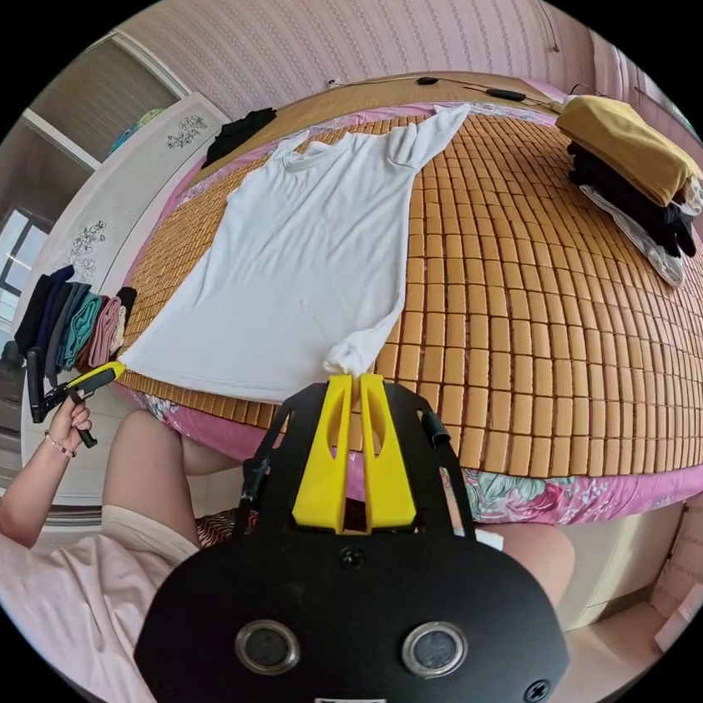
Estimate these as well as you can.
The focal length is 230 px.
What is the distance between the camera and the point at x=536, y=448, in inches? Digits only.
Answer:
6.6
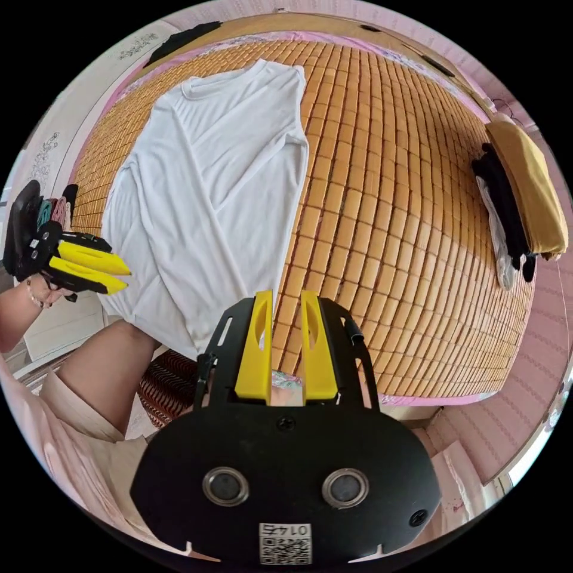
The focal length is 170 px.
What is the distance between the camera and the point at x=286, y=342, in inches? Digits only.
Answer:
9.3
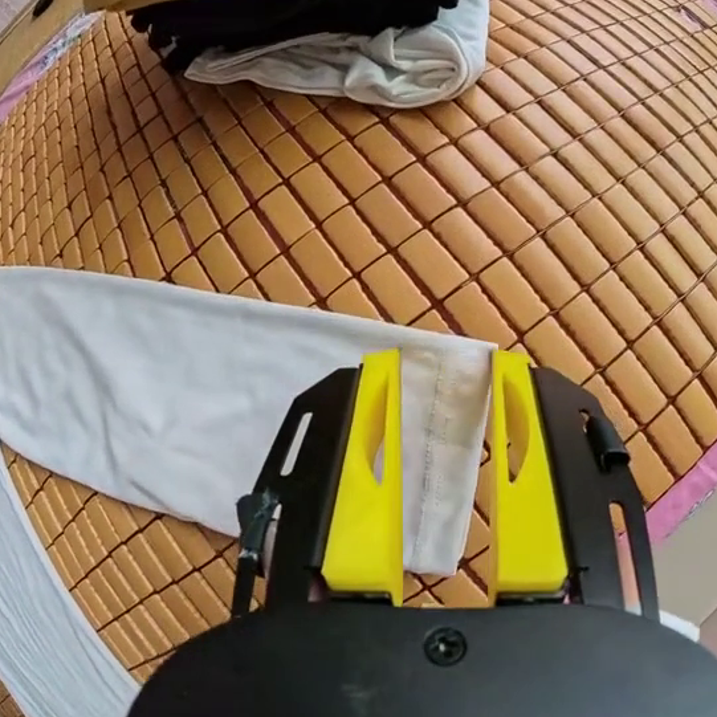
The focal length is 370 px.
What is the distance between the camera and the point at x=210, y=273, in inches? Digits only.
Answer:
9.4
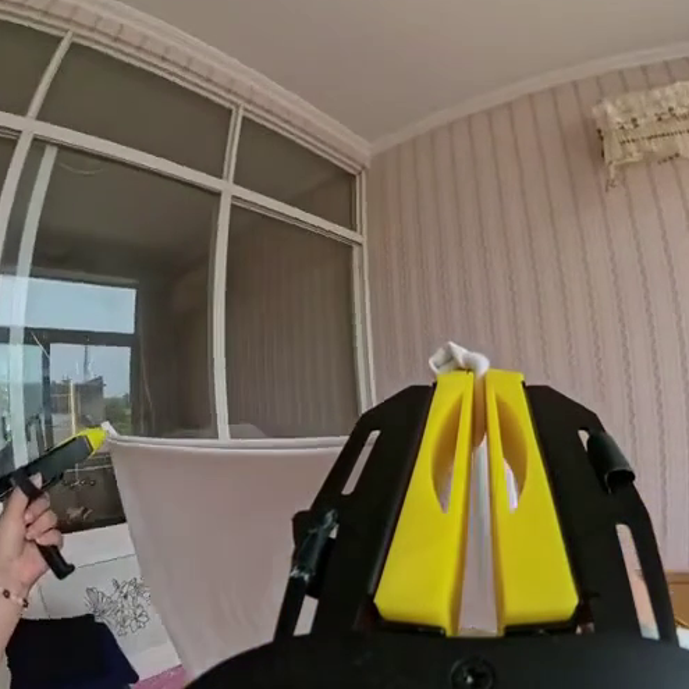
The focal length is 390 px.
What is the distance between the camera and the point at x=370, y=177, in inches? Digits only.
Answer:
93.9
